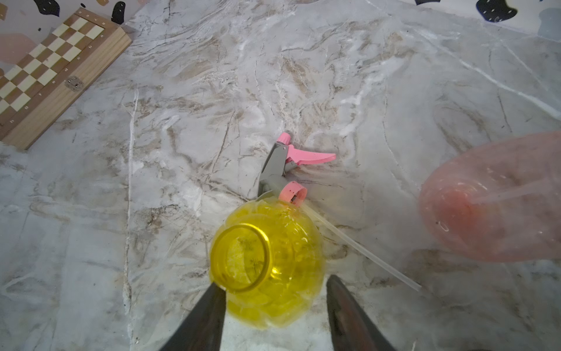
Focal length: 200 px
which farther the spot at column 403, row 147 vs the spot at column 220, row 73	The spot at column 220, row 73
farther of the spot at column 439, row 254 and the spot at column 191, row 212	The spot at column 191, row 212
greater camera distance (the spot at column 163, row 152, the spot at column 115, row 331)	The spot at column 163, row 152
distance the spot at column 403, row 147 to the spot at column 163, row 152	12.1 inches
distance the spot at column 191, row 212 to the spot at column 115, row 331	5.2 inches
